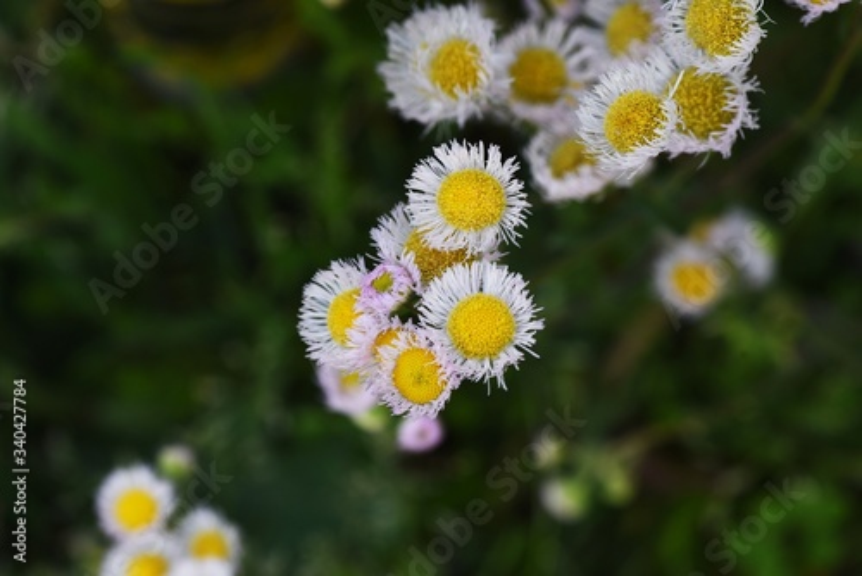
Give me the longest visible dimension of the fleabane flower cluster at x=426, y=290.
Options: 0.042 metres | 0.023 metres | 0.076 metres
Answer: 0.042 metres
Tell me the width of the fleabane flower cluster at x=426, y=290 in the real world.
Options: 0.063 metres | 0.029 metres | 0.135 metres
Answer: 0.029 metres
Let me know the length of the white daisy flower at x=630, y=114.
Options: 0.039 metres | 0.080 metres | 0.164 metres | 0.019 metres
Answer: 0.019 metres
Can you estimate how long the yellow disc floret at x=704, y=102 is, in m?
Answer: 0.010 metres
